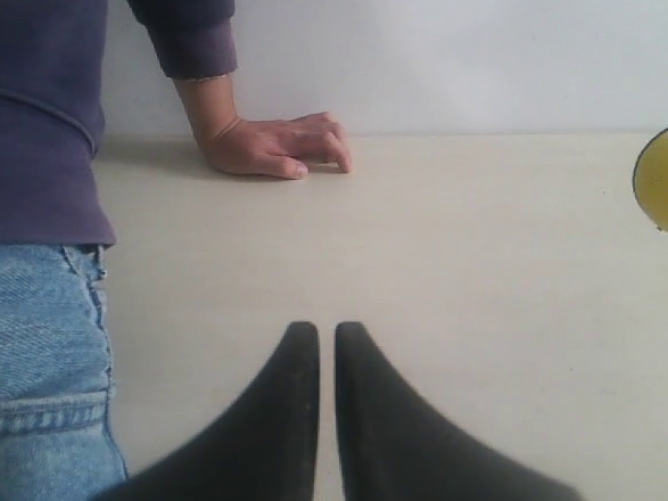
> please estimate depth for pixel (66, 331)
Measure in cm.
The depth is 17.9cm.
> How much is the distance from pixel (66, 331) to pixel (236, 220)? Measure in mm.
Best guess: 355mm.
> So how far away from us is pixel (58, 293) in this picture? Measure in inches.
7.4in or so.
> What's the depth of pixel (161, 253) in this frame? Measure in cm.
I'd say 48.6cm.
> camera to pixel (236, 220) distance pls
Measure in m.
0.530m, roughly.
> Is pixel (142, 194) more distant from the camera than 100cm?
No.
